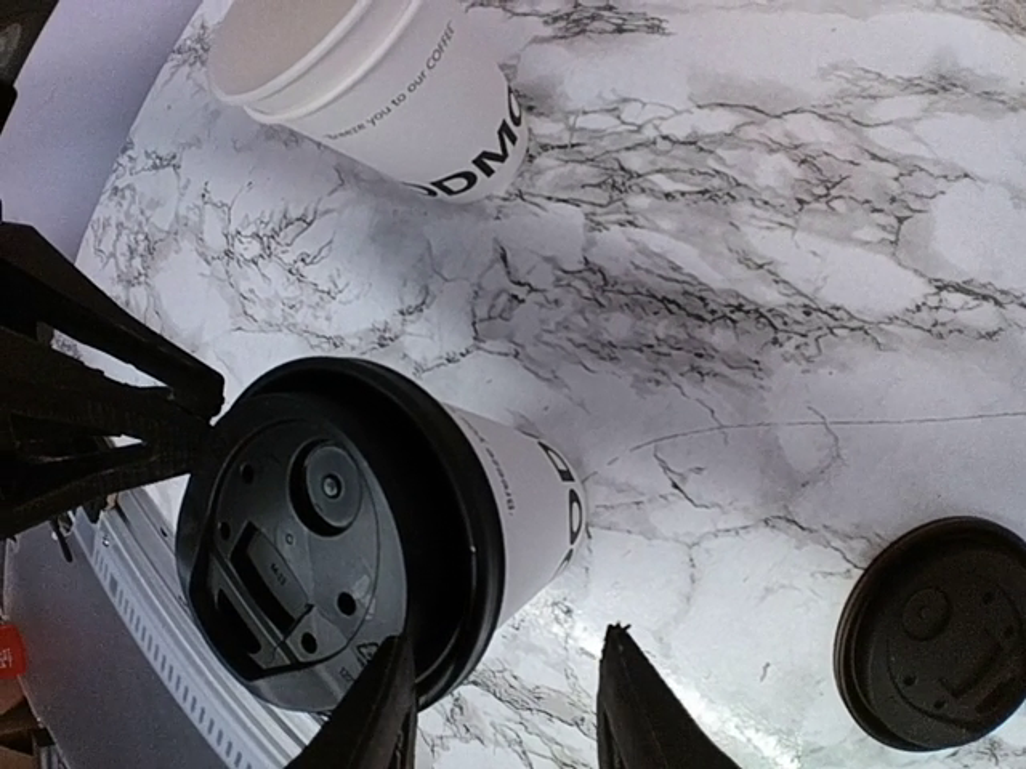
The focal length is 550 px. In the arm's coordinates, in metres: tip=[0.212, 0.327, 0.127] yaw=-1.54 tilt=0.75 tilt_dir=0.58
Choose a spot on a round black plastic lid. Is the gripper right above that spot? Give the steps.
Round black plastic lid: at (932, 633)
Where the gripper would land: (638, 562)
Offset right in the picture ≈ 0.109 m
Offset up in the picture ≈ -0.027 m
Picture right, in the arm's axes = (cos(yaw), sin(yaw)) = (cos(-1.54), sin(-1.54)) = (0.031, -1.000)
Picture up, in the arm's axes = (-sin(yaw), cos(yaw)) = (1.000, 0.031)
Move = offset right * picture right + offset up * picture up = 0.109 * (0.031, -1.000) + (-0.027) * (1.000, 0.031) = (-0.024, -0.110) m
Target = tip + move = (0.212, 0.327) + (-0.024, -0.110) = (0.188, 0.217) m
Distance to move = sqrt((-0.024)^2 + (-0.110)^2) = 0.113 m
Lined up (within 0.02 m)? 0.113 >= 0.02, so no
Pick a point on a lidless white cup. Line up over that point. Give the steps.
Lidless white cup: at (390, 80)
Where the gripper would land: (638, 562)
Offset right in the picture ≈ -0.046 m
Offset up in the picture ≈ 0.154 m
Picture right, in the arm's axes = (cos(yaw), sin(yaw)) = (cos(-1.54), sin(-1.54)) = (0.031, -1.000)
Picture up, in the arm's axes = (-sin(yaw), cos(yaw)) = (1.000, 0.031)
Move = offset right * picture right + offset up * picture up = -0.046 * (0.031, -1.000) + 0.154 * (1.000, 0.031) = (0.153, 0.051) m
Target = tip + move = (0.212, 0.327) + (0.153, 0.051) = (0.365, 0.378) m
Distance to move = sqrt(0.153^2 + 0.051^2) = 0.161 m
Lined up already (within 0.02 m)? 0.161 >= 0.02, so no
